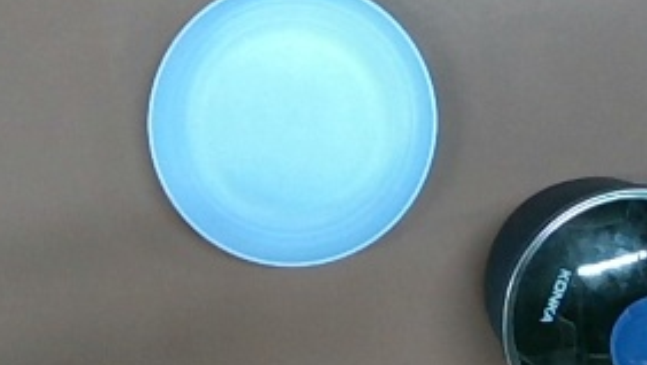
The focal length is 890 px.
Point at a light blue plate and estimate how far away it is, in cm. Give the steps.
Position in the image: (290, 125)
Endpoints: (157, 167), (427, 77)
Size in the image = sqrt((427 - 157)^2 + (167 - 77)^2) = 285 px
True size ≈ 19.9 cm
Depth = focal length * true size / size in the image = 890 * 19.9 / 285 = 62.1 cm
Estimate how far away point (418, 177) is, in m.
0.63
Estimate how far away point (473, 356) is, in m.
0.67
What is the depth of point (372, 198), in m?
0.64
